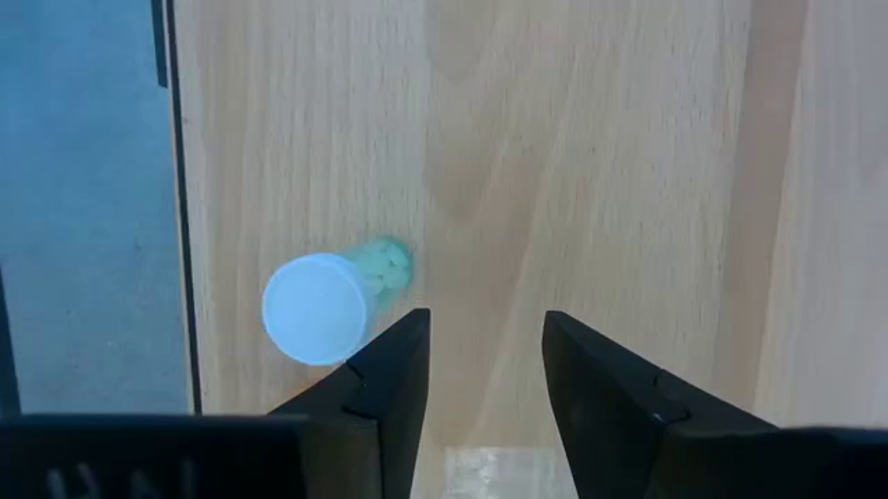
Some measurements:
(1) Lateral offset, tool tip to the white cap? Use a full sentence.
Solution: Measured sideways from the fingers, the position of the white cap is 0.041m left.
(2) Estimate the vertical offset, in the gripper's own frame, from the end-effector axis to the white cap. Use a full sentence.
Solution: In the tool frame, the up-or-down offset from the tool line to the white cap is 0.006m up.
